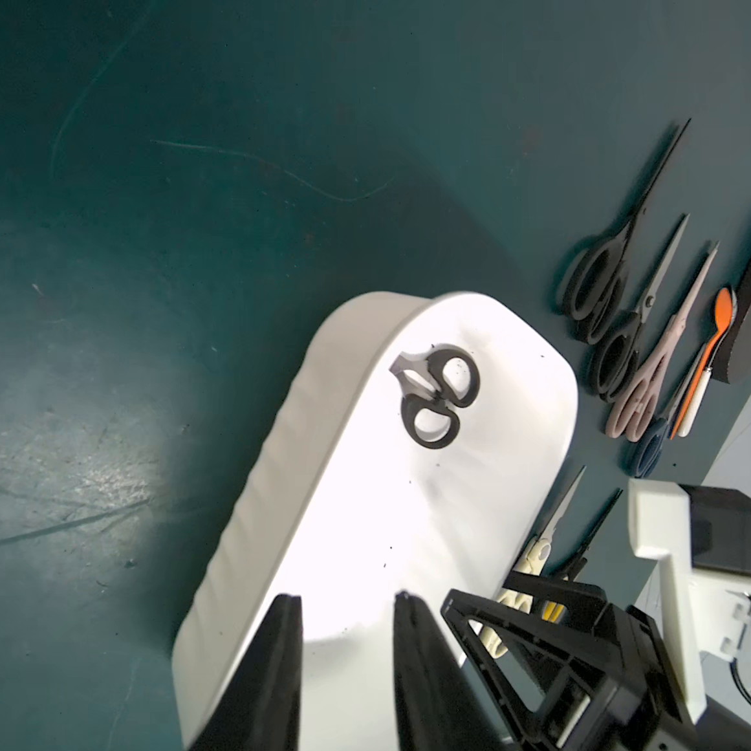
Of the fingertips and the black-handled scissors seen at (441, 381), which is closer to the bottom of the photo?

the fingertips

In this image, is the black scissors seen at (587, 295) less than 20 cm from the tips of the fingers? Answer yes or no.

no

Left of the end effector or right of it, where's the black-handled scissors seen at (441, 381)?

right

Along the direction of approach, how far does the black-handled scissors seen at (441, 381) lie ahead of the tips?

14.8 cm

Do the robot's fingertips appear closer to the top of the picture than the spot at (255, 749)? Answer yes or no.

yes

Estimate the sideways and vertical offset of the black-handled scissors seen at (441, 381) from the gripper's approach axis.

right by 4.9 cm and down by 2.0 cm

